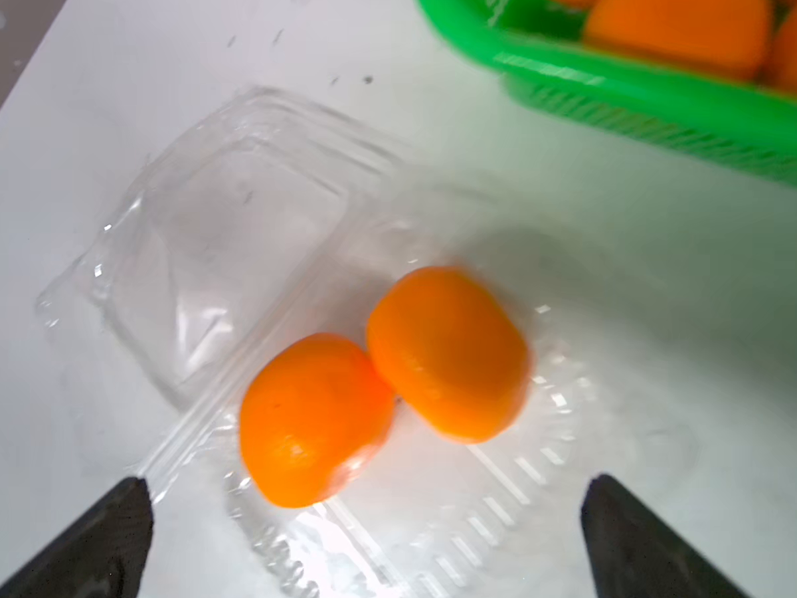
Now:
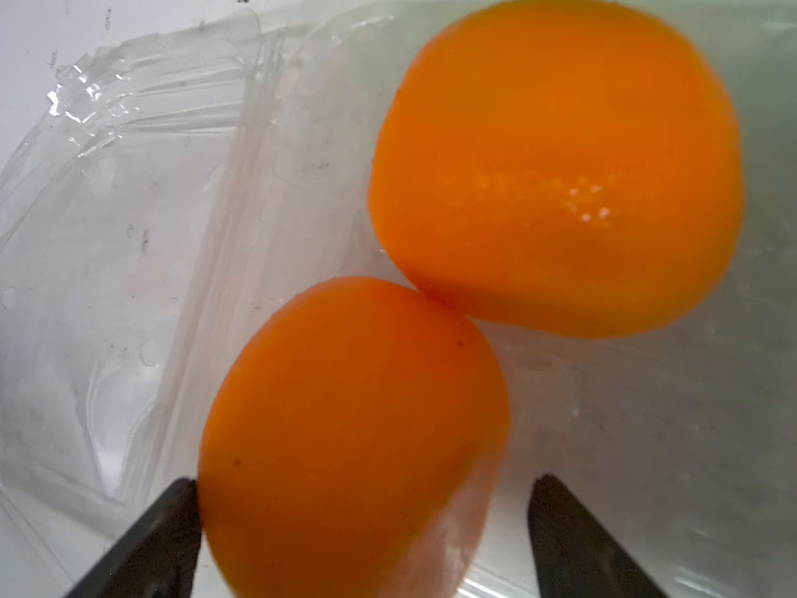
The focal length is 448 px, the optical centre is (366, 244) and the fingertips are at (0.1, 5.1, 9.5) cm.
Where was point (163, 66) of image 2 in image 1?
[298, 118]
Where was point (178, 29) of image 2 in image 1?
[318, 100]
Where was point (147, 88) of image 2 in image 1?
[284, 128]
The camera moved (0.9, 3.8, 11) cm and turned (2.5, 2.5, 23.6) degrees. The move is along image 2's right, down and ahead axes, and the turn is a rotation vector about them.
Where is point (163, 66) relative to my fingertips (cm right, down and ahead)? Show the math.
In image 1: (298, 118)
Lens distortion: small
With the camera's turn undone = (298, 118) rotated by (-2.5, -2.5, -23.6) degrees = (238, 179)
Disparity in y = 179 - 66 = 113 px
Pixels from centre = 179 - 244 = -65 px
Depth = (focal length * move down - pixels from centre * move ahead) / disparity = (448 * 3.8 - (-65) * 11) / 113 = (1702.4 - (-715)) / 113 = 2417.4 / 113 = 21.4 cm
Right of the camera: about -9.8 cm
Down from the camera: about -7.9 cm
Offset = (right, down, depth) - fingertips = (-9.8, -7.9, 21.4) - (0.1, 5.1, 9.5) = (-9.9, -13.0, 11.9) cm
Between the fingers? no
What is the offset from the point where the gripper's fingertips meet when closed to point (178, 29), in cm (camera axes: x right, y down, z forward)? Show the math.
In image 1: (318, 100)
Lens distortion: small
With the camera's turn undone = (318, 100) rotated by (-2.5, -2.5, -23.6) degrees = (250, 155)
Disparity in y = 155 - 29 = 126 px
Pixels from centre = 155 - 244 = -89 px
Depth = (focal length * move down - pixels from centre * move ahead) / disparity = (448 * 3.8 - (-89) * 11) / 126 = (1702.4 - (-979)) / 126 = 2681.4 / 126 = 21.3 cm
Right of the camera: about -9.0 cm
Down from the camera: about -9.5 cm
Offset = (right, down, depth) - fingertips = (-9.0, -9.5, 21.3) - (0.1, 5.1, 9.5) = (-9.1, -14.6, 11.8) cm
Between the fingers? no
